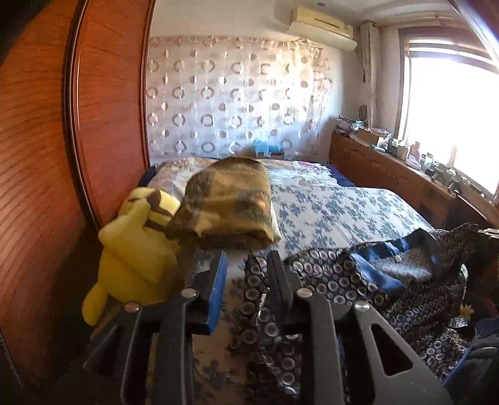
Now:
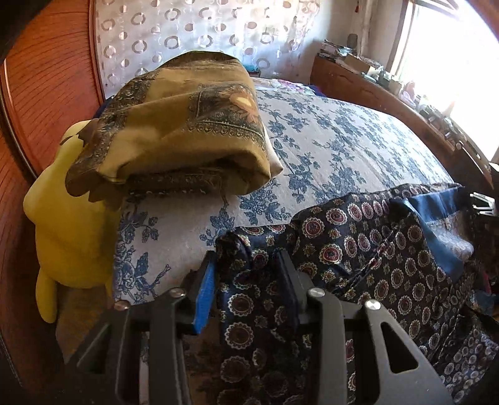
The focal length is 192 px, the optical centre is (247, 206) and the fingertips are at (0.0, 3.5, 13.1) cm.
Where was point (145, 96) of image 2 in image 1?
[208, 192]
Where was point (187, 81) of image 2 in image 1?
[231, 185]
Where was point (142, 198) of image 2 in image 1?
[208, 247]
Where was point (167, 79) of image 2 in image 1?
[219, 181]
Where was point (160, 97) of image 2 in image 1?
[217, 195]
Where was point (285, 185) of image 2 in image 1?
[282, 247]
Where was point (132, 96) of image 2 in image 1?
[201, 191]
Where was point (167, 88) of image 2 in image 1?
[220, 189]
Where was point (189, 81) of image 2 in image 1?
[232, 185]
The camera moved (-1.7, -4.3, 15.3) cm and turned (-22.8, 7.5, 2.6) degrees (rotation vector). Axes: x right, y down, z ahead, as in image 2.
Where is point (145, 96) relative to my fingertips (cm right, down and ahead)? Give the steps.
Same point in image 1: (208, 192)
Lens distortion: too large to triangulate
Estimated depth ≈ 14.5 cm
Right of the camera ≈ -10.1 cm
Down from the camera ≈ -10.8 cm
Offset = (right, down, depth) − fingertips = (-10.1, -10.8, 14.5) − (0.0, 3.5, 13.1) = (-10.1, -14.3, 1.4) cm
Would the fingertips close on that exact spot? no
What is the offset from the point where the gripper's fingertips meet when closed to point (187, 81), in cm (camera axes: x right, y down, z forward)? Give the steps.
Same point in image 1: (231, 185)
Lens distortion: too large to triangulate
Estimated depth ≈ 16.6 cm
Right of the camera ≈ -6.5 cm
Down from the camera ≈ -13.5 cm
Offset = (right, down, depth) − fingertips = (-6.5, -13.5, 16.6) − (0.0, 3.5, 13.1) = (-6.5, -17.0, 3.5) cm
Would the fingertips close on that exact spot? no
